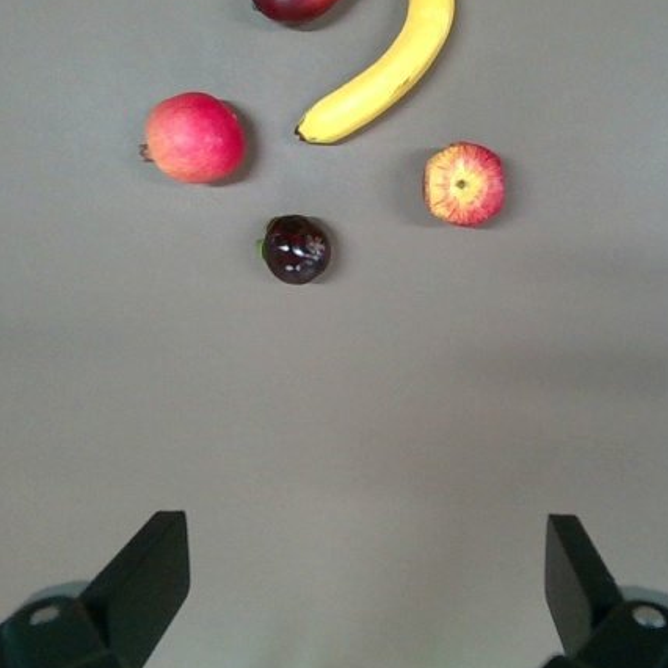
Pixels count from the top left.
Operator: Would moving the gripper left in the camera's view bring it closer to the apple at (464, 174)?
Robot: No.
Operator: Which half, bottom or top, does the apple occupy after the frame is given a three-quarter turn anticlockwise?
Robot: Bottom.
